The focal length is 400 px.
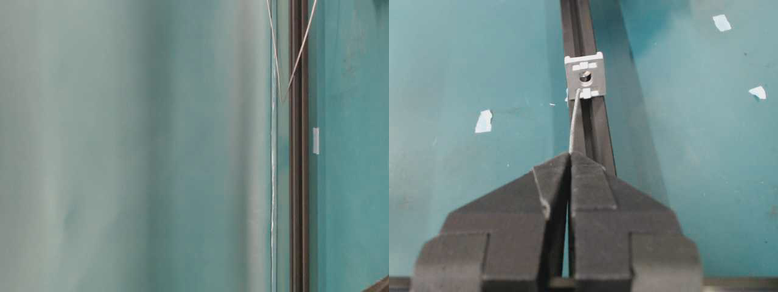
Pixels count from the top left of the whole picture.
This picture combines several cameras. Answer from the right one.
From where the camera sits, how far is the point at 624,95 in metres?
0.263

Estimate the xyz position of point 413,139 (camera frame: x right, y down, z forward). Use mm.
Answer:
(-110, -8, 258)

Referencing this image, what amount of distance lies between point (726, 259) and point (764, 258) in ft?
0.060

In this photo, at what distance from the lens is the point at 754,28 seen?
289mm

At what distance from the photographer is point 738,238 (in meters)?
0.200

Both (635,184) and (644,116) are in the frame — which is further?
(644,116)

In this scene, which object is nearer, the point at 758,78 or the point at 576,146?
the point at 576,146

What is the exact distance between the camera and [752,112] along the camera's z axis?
245mm

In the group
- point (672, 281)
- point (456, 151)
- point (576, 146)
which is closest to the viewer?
point (672, 281)

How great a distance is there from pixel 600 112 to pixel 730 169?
0.082 m

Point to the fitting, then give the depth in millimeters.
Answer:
[585, 76], 202 millimeters

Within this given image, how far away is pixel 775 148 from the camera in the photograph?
0.228 metres

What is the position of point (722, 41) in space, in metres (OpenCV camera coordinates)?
(0.101, -0.079, 0.284)

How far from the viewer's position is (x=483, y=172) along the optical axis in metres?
0.238

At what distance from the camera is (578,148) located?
0.639ft

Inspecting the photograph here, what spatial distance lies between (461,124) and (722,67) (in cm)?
18.0

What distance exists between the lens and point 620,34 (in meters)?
0.300

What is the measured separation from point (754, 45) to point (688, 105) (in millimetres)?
75
